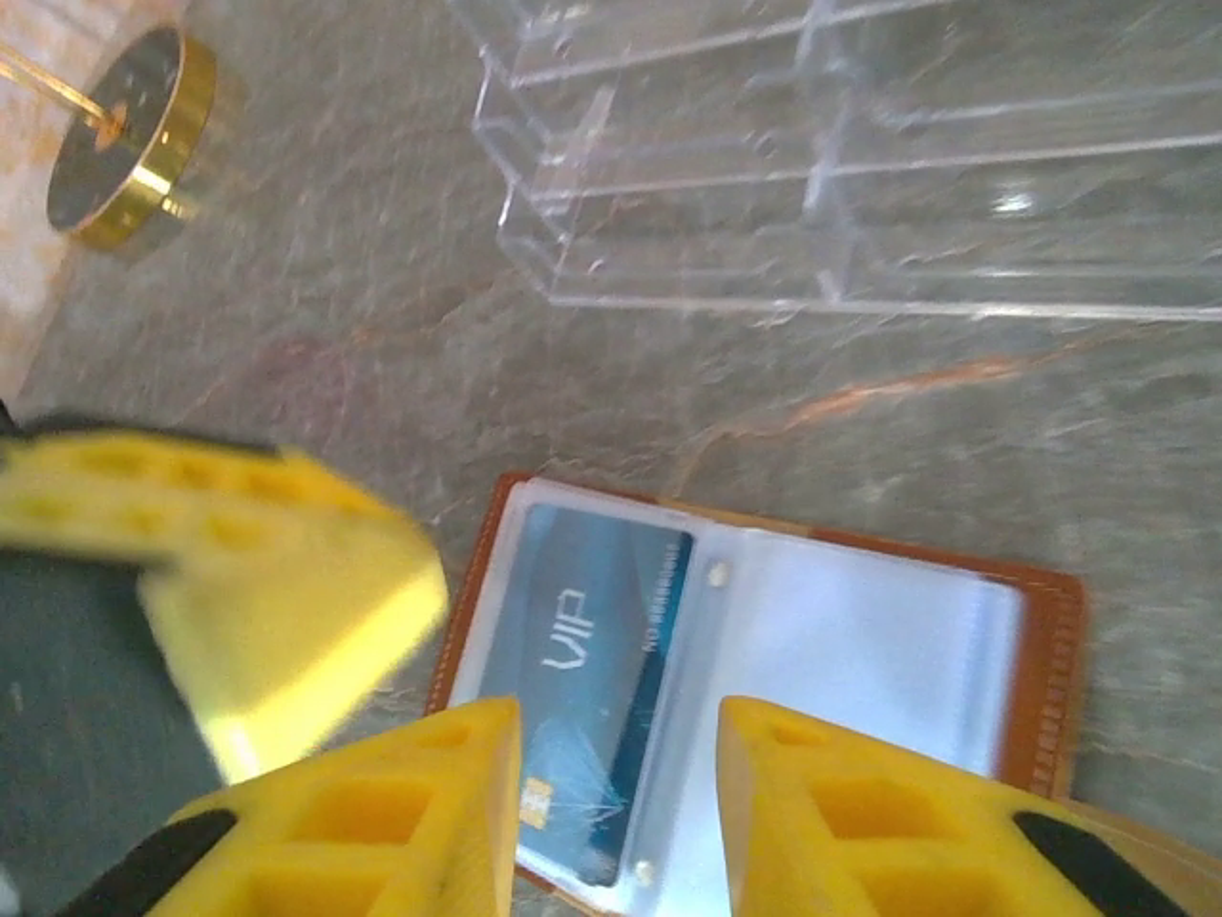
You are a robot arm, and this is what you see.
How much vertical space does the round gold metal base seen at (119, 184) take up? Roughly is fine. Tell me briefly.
It's 2 cm tall.
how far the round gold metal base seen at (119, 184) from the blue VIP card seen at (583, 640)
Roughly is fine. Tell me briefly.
It comes to 43 cm.
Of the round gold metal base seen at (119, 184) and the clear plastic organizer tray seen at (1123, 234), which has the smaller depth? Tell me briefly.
The clear plastic organizer tray, it seems.
